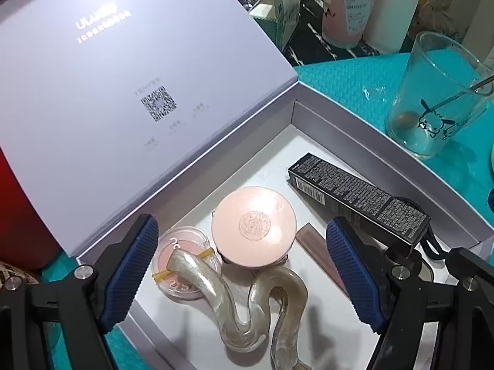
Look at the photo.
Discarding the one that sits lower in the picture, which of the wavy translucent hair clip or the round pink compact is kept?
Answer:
the round pink compact
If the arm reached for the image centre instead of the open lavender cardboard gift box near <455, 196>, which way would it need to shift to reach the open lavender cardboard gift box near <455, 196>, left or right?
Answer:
right
